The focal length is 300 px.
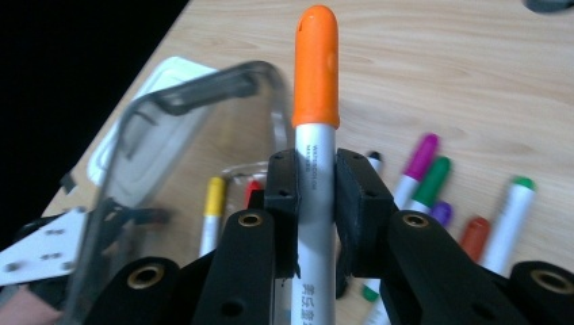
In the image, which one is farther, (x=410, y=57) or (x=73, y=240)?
(x=410, y=57)

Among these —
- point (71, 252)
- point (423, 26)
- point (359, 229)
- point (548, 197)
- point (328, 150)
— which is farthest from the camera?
point (423, 26)

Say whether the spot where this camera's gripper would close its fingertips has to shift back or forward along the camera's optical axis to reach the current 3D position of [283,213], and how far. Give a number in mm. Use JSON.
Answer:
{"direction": "back", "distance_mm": 37}

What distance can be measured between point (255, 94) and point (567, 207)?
0.250 m

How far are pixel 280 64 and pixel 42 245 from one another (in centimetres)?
31.9

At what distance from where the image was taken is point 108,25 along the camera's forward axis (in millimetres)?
629

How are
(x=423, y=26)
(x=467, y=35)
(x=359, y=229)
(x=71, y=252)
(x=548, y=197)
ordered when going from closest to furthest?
(x=359, y=229)
(x=548, y=197)
(x=71, y=252)
(x=467, y=35)
(x=423, y=26)

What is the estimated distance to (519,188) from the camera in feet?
0.713

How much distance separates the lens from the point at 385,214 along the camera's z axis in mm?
73

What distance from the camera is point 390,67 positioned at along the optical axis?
32.2 centimetres

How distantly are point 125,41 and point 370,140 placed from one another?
629 millimetres

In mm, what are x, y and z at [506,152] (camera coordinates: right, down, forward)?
(184, -8, 243)

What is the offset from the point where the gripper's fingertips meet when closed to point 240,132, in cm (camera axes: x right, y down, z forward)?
(-6.8, -4.5, 26.4)

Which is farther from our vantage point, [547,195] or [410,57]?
[410,57]

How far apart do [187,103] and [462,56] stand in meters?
0.273

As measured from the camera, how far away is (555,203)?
0.711 ft

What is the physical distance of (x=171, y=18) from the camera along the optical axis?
0.683 meters

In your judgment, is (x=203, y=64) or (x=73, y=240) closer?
(x=73, y=240)

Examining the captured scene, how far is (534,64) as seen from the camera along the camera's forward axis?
0.859 ft

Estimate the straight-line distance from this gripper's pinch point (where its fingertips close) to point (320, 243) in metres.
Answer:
0.030

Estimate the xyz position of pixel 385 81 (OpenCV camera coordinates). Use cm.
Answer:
(10.7, -8.7, 31.8)

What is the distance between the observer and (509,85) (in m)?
0.263

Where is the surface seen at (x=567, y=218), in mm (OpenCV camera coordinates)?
(203, 41, 211)

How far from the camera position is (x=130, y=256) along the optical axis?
13.61 inches

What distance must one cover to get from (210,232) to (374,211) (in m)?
0.265

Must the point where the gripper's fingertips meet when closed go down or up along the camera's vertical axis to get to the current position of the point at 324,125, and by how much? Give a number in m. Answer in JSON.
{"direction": "up", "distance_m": 0.019}

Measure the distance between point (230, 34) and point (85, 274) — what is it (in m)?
0.386
